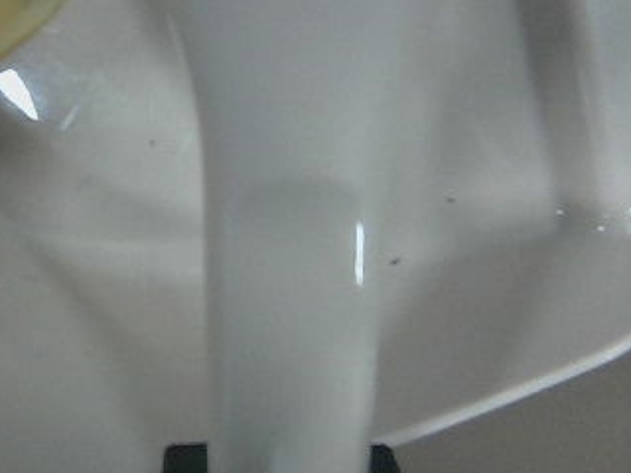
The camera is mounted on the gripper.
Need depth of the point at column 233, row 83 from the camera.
The camera is 12.2 cm from the point at column 233, row 83.
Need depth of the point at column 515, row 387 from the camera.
The camera is 20.0 cm from the point at column 515, row 387.
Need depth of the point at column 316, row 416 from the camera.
The camera is 13.5 cm from the point at column 316, row 416.
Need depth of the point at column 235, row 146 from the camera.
The camera is 12.7 cm from the point at column 235, row 146.
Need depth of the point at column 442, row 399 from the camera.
The camera is 19.7 cm from the point at column 442, row 399.
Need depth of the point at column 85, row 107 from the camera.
The camera is 17.9 cm from the point at column 85, row 107.
